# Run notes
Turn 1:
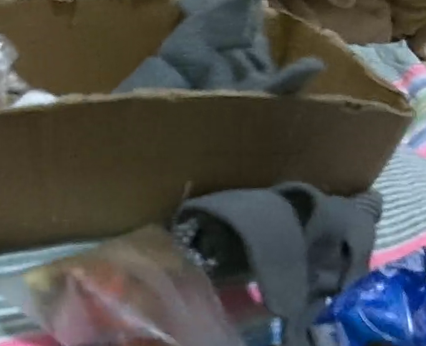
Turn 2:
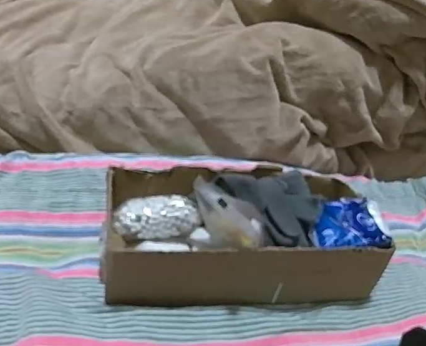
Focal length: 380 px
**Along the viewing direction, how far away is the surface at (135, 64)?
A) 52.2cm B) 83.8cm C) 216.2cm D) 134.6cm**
A) 52.2cm

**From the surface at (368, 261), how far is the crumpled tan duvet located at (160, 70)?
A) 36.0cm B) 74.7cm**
A) 36.0cm

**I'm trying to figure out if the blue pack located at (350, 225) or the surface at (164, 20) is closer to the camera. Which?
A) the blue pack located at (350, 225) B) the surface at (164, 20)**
A) the blue pack located at (350, 225)

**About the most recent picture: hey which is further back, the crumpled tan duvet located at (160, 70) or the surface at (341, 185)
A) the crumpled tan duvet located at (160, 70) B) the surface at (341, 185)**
A) the crumpled tan duvet located at (160, 70)

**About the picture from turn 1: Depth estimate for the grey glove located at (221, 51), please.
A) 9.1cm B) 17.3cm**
B) 17.3cm

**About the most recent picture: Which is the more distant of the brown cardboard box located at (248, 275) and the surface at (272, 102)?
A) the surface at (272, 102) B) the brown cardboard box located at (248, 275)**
A) the surface at (272, 102)

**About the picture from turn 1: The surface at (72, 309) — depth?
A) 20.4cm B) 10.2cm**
B) 10.2cm

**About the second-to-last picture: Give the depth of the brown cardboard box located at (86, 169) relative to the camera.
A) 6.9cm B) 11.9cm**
B) 11.9cm

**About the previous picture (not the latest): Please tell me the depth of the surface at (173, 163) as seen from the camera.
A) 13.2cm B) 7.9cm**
A) 13.2cm

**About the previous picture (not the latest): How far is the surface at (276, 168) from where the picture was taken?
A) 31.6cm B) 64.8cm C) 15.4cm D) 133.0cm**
C) 15.4cm

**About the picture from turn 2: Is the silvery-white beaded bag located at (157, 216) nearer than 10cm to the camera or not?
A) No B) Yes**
A) No

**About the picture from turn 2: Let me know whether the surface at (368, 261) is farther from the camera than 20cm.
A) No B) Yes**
B) Yes

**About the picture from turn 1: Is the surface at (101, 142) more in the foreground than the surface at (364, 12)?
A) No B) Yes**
B) Yes

